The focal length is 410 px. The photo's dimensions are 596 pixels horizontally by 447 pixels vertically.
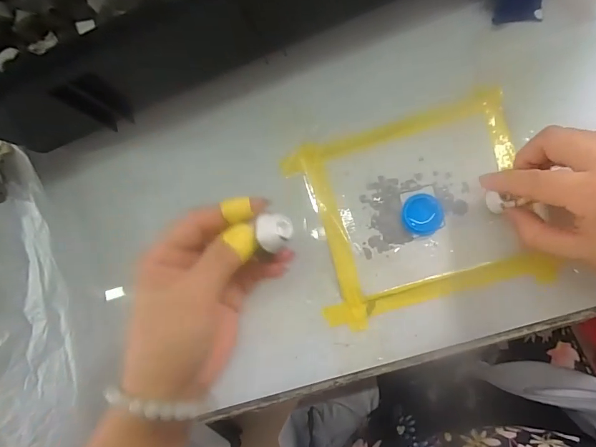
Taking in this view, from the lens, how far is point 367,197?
0.308 metres

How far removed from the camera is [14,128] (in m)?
0.330

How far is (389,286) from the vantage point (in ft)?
0.976

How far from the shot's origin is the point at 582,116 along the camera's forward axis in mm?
291

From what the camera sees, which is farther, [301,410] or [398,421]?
[301,410]

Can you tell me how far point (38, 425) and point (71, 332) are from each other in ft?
0.225

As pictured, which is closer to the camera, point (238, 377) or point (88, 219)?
point (238, 377)

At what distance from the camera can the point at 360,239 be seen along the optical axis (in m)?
0.304

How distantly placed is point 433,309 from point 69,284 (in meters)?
0.282

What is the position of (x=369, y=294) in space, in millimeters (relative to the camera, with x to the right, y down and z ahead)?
(54, 53, 298)

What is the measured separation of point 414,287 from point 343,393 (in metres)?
0.201

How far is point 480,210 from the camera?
0.947 feet

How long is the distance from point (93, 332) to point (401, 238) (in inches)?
10.12

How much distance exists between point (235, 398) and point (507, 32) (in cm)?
34.5

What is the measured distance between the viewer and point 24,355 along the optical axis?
0.324 metres

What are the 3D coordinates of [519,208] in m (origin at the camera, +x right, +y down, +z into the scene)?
(0.145, -0.009, 0.258)

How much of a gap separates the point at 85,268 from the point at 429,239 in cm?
27.2

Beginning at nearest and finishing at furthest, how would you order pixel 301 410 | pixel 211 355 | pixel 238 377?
pixel 211 355 → pixel 238 377 → pixel 301 410

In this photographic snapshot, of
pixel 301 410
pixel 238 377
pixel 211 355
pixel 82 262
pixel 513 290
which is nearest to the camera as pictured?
pixel 211 355

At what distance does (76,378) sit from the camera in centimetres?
32.8

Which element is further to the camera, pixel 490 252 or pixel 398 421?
pixel 398 421

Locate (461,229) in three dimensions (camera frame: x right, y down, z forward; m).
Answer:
(0.120, 0.005, 0.291)

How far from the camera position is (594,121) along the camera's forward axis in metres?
0.286
